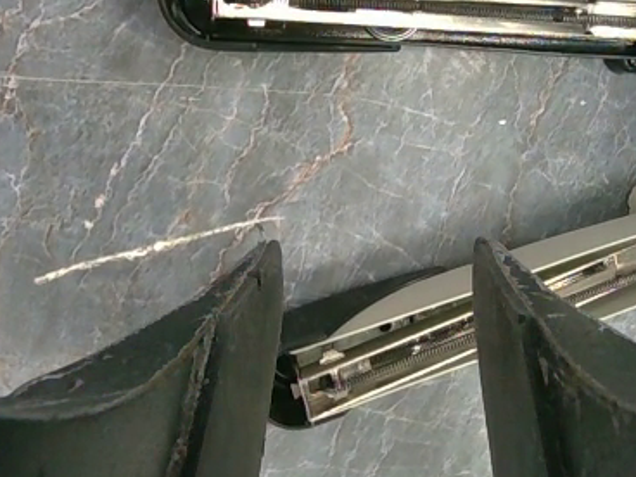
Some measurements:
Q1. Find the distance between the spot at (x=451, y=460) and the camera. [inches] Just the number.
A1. 9.5

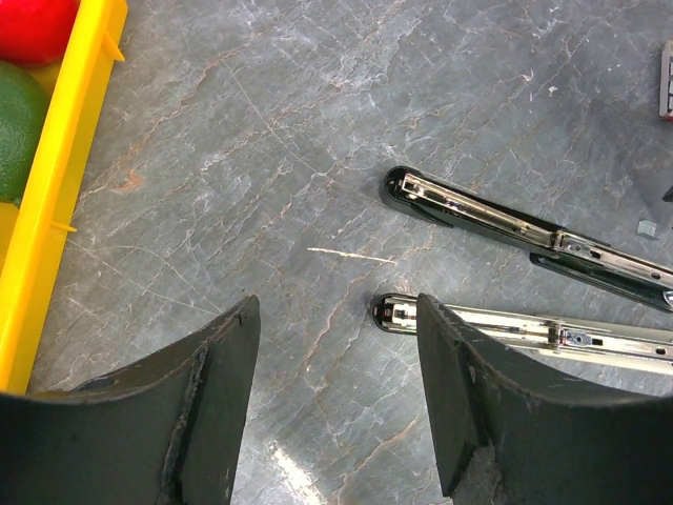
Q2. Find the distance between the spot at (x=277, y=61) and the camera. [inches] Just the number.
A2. 12.5

